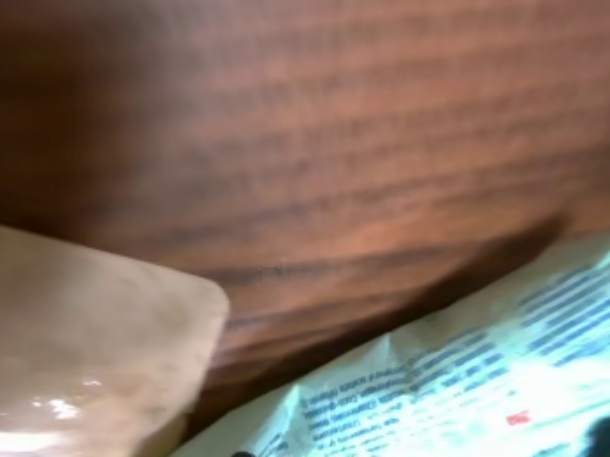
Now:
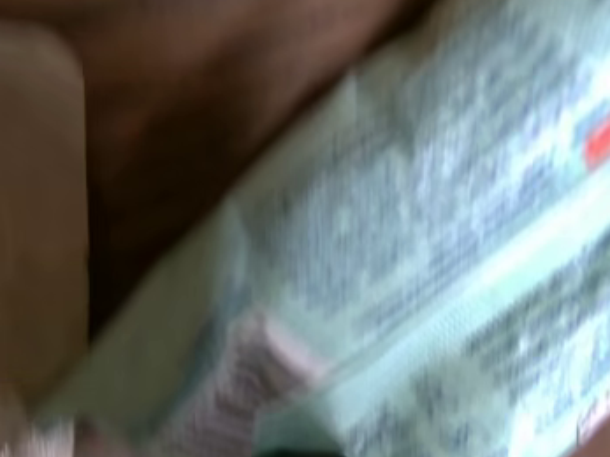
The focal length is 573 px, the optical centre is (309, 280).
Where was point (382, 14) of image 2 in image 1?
[408, 303]
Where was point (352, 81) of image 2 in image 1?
[387, 339]
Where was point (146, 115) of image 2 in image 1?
[253, 337]
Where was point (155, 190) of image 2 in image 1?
[240, 381]
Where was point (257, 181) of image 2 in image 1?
[310, 394]
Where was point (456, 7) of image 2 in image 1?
[457, 328]
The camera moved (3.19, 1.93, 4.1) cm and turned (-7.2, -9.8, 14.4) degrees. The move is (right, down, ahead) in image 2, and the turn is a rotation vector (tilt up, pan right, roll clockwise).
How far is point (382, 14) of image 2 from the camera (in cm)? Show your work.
Match in image 1: (408, 303)
Lens distortion: small
Without the rotation = (408, 303) rotated by (7.2, 9.8, -14.4) degrees = (507, 191)
Disparity in y = 191 - 14 = 177 px
Pixels from centre = 191 - 280 = -89 px
Depth = (focal length * move down - pixels from centre * move ahead) / disparity = (573 * 1.93 - (-89) * 4.1) / 177 = (1105.89 - (-364.9)) / 177 = 1470.79 / 177 = 8.3 cm
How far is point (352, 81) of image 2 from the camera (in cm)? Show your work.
Match in image 1: (387, 339)
Lens distortion: small
Without the rotation = (387, 339) rotated by (7.2, 9.8, -14.4) degrees = (493, 234)
Disparity in y = 234 - 81 = 153 px
Pixels from centre = 234 - 280 = -46 px
Depth = (focal length * move down - pixels from centre * move ahead) / disparity = (573 * 1.93 - (-46) * 4.1) / 153 = (1105.89 - (-188.6)) / 153 = 1294.49 / 153 = 8.5 cm
